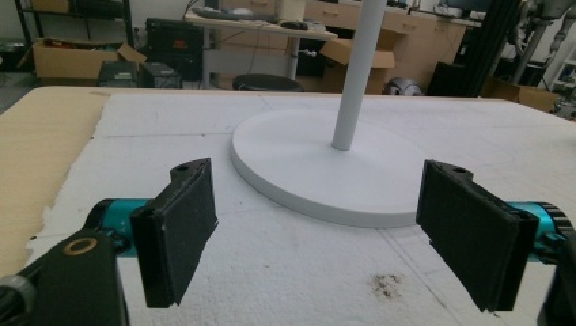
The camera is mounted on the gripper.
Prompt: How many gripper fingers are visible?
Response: Two gripper fingers are visible.

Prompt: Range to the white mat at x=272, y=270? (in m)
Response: 0.16

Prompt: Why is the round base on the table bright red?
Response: The round base isn't red; it is white.

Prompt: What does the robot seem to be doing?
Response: It seems to be approaching an upright pole on a stand, perhaps to grasp it or something on it.

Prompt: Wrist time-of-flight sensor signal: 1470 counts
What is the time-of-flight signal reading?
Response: The time-of-flight signal reads 1470 counts.

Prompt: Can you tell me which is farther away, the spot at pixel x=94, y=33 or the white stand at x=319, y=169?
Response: spot at pixel x=94, y=33

